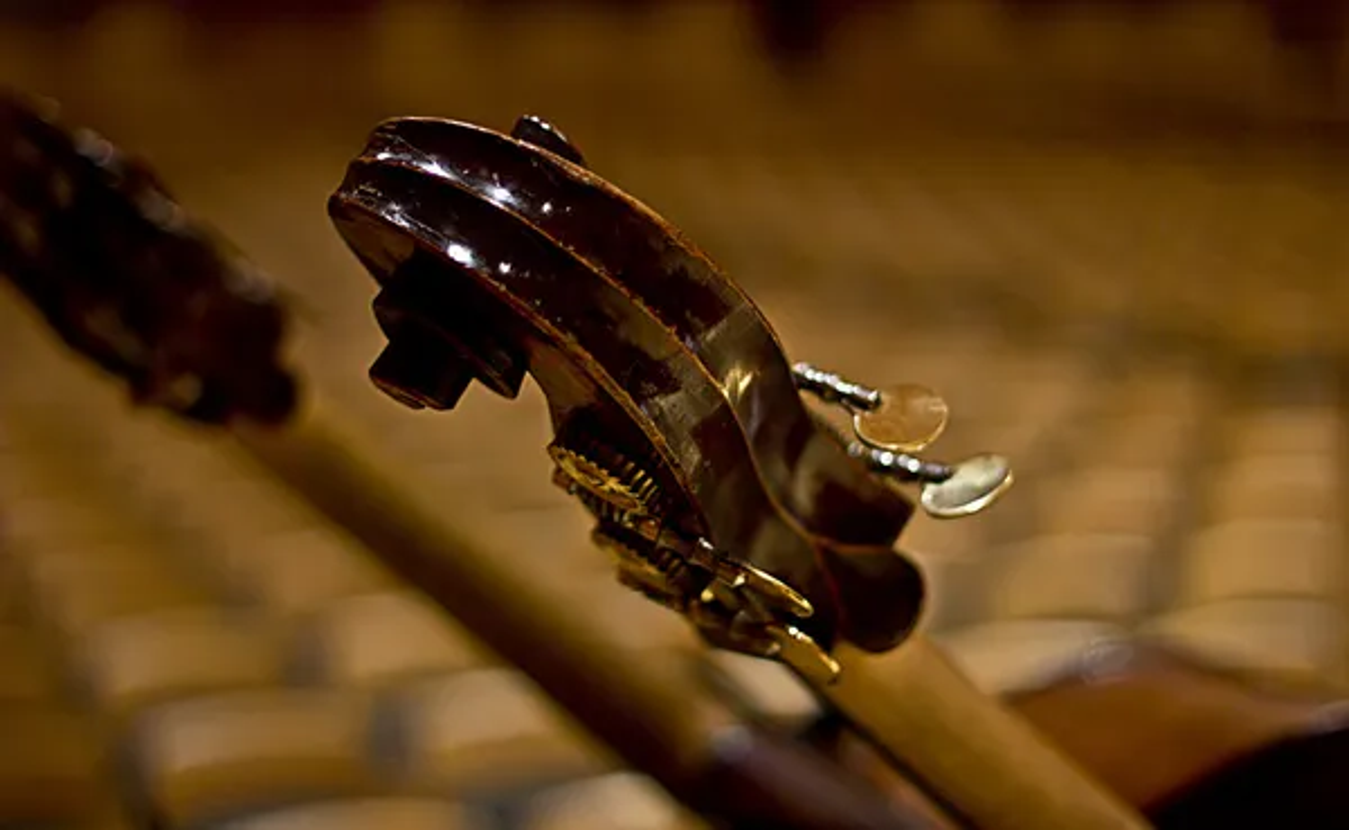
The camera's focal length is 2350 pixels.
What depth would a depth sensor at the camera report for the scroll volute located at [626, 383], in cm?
approx. 87.8 centimetres
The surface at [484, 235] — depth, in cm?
approx. 85.8 centimetres
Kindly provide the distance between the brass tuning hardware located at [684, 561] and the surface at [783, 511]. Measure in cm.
approx. 4.5 centimetres
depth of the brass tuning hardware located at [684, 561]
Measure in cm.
approx. 95.5 centimetres
